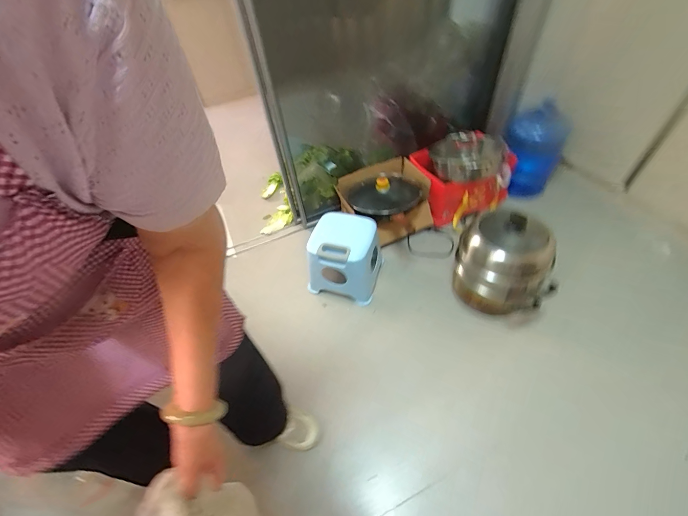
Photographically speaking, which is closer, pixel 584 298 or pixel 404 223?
pixel 404 223

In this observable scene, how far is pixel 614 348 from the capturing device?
1671 mm

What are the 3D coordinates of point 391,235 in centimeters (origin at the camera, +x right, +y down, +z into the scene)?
(19.7, -9.3, 131.8)

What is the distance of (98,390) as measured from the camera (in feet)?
1.644

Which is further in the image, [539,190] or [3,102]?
[539,190]

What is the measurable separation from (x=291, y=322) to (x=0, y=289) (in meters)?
1.059

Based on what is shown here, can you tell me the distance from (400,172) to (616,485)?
122.8 centimetres

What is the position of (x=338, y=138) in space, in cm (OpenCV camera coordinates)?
(-3.0, -68.0, 179.5)

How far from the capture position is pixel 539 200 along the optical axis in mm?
1613

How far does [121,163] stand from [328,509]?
1017 millimetres

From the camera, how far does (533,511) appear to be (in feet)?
2.720

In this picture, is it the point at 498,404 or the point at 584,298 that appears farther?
the point at 584,298

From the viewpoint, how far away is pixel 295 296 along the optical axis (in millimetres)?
1287

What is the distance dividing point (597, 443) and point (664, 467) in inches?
5.19

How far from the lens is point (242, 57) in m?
1.676

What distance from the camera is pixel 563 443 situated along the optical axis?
2.851 ft

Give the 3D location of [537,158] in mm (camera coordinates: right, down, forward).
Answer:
(883, -455, 1439)

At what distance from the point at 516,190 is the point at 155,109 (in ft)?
5.810

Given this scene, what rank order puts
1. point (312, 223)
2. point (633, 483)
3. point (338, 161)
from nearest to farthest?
point (633, 483)
point (312, 223)
point (338, 161)

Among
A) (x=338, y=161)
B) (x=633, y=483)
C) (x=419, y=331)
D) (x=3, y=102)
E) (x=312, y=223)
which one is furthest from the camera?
(x=338, y=161)

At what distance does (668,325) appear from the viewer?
4.870 ft

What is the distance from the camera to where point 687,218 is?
132.7 centimetres

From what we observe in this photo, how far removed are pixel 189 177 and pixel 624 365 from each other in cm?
219.9
